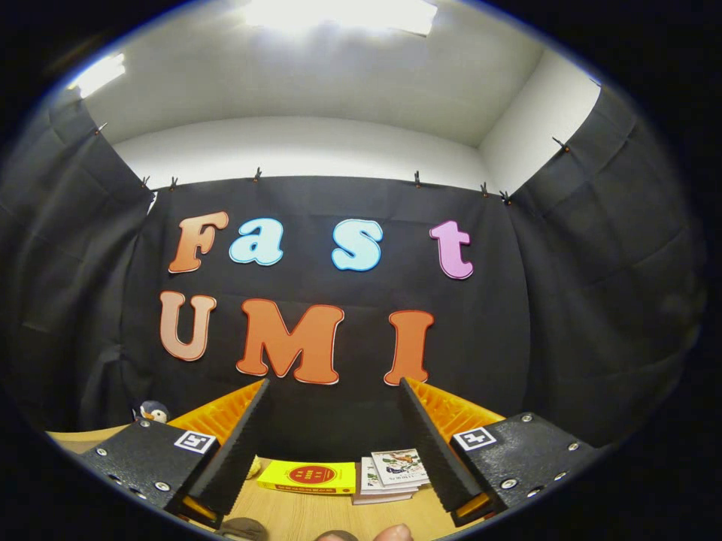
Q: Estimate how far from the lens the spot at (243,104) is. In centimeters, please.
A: Somewhere near 172.5 cm.
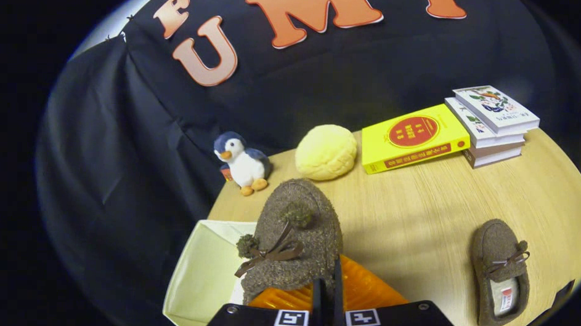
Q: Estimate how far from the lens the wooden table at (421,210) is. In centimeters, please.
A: Somewhere near 32.6 cm.
